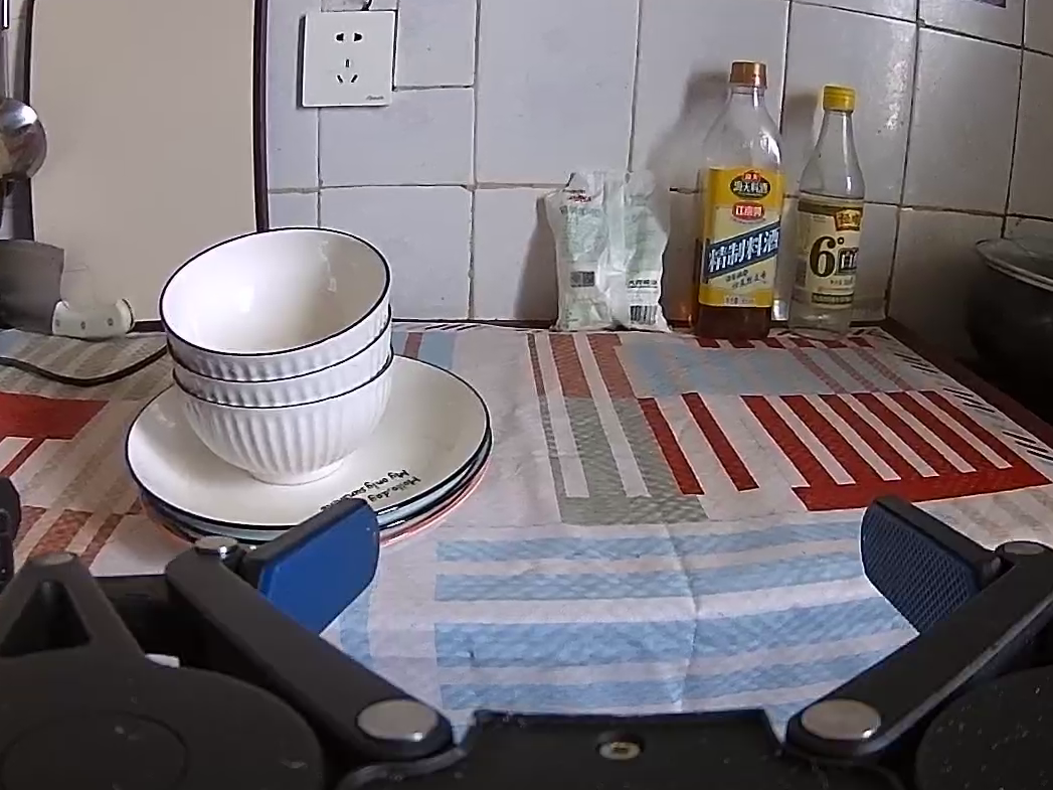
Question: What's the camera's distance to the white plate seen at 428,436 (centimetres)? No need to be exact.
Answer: About 43 cm from the camera.

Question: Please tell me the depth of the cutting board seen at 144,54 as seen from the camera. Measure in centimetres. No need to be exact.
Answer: Roughly 56 cm.

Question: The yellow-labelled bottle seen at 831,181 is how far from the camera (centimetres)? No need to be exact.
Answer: 70 cm, roughly.

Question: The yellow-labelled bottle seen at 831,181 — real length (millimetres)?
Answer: It's 246 mm long.

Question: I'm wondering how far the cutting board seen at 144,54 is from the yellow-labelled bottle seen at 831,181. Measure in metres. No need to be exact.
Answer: 0.68 m

